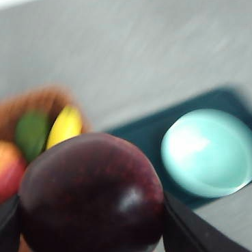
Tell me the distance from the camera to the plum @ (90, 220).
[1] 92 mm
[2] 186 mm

1

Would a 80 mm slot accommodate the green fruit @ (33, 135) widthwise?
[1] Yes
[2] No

1

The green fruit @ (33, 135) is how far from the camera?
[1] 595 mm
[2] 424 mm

2

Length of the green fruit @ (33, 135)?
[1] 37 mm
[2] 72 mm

2

